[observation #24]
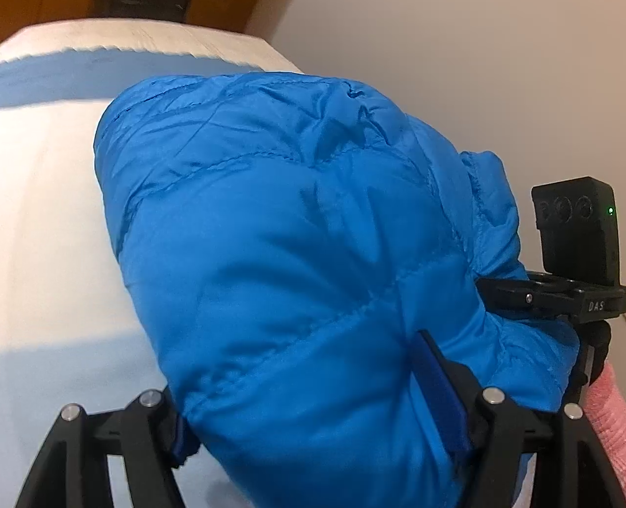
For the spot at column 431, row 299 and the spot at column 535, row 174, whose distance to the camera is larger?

The spot at column 535, row 174.

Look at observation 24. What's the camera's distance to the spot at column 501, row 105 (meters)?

0.789 metres.

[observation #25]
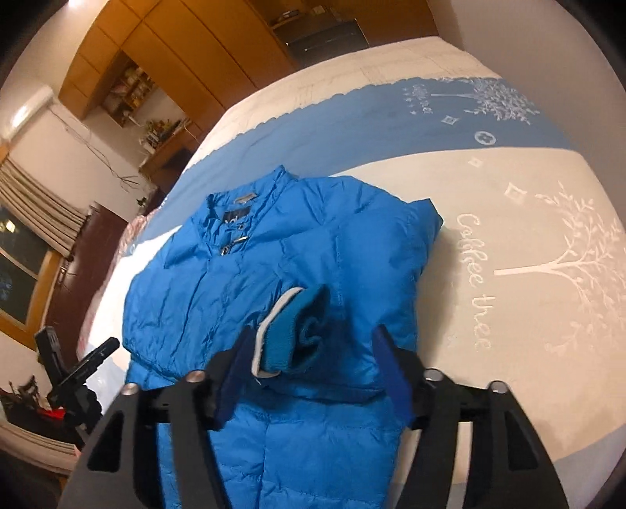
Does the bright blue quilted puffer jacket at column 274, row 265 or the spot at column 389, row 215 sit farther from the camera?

The bright blue quilted puffer jacket at column 274, row 265.

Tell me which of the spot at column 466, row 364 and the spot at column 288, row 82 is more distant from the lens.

The spot at column 288, row 82.

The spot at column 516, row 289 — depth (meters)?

0.145 metres.

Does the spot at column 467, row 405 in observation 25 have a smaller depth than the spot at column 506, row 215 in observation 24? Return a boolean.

True

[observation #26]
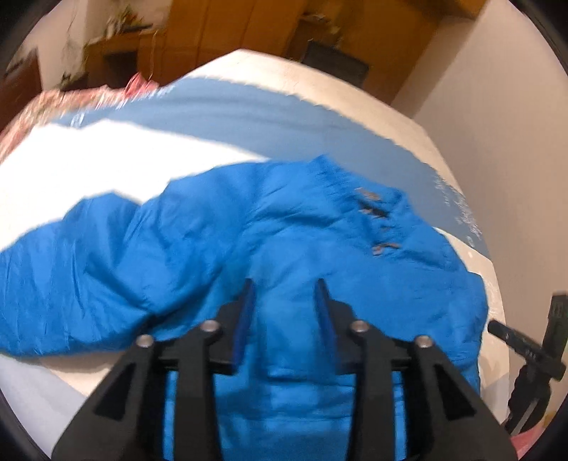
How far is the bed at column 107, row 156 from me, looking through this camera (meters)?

0.219 metres.

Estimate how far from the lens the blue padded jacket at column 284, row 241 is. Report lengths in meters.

0.218 metres.

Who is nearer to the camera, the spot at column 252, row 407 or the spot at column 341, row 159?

The spot at column 252, row 407.

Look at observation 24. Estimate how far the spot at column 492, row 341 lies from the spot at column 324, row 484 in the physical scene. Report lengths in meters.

0.095 metres.

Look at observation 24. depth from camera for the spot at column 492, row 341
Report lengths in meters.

0.115 metres.

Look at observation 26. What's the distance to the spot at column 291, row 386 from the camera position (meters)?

0.143 metres.

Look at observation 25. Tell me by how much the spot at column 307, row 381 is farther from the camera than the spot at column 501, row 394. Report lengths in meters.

0.113 metres.

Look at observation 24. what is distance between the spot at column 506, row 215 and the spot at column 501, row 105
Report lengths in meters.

0.950 metres.

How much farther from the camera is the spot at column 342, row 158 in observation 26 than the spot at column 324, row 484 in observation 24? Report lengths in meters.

0.309 metres.

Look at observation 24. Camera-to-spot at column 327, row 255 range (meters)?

0.093 metres.

